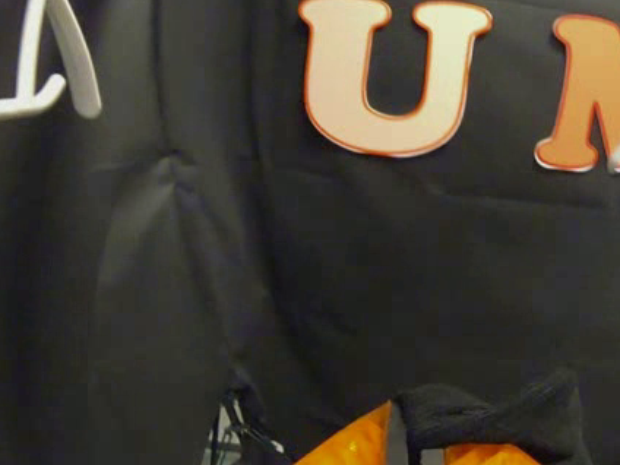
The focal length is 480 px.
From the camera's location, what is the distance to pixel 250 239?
0.916 metres

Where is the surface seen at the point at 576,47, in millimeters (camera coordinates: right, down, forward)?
(447, -361, 647)

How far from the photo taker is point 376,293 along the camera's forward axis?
0.885 m

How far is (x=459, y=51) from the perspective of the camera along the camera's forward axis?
699 mm

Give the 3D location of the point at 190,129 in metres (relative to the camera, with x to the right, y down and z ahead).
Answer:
(-0.218, -0.200, 0.798)

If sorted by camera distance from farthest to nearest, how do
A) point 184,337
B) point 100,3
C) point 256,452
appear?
point 256,452 > point 184,337 > point 100,3

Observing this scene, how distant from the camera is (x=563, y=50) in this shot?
0.661 m

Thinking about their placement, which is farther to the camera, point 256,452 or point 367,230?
point 256,452

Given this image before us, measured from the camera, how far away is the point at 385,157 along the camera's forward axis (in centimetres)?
79.2

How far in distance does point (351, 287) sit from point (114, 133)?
529mm

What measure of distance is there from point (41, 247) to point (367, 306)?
0.599 meters

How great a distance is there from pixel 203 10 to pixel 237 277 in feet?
1.870

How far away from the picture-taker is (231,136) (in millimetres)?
847

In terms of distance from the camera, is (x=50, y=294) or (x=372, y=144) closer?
(x=50, y=294)

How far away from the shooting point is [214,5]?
2.434 feet

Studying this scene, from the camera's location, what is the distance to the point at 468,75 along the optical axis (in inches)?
28.03

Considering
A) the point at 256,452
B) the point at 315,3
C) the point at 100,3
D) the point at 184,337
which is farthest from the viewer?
the point at 256,452

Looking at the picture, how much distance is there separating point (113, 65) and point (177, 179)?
0.257 meters

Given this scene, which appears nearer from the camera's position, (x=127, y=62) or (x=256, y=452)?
(x=127, y=62)

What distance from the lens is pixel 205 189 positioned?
847 mm

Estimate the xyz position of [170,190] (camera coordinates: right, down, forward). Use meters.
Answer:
(-0.249, -0.077, 0.799)

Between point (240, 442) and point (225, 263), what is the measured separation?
1.889 feet

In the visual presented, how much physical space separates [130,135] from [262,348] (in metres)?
0.562
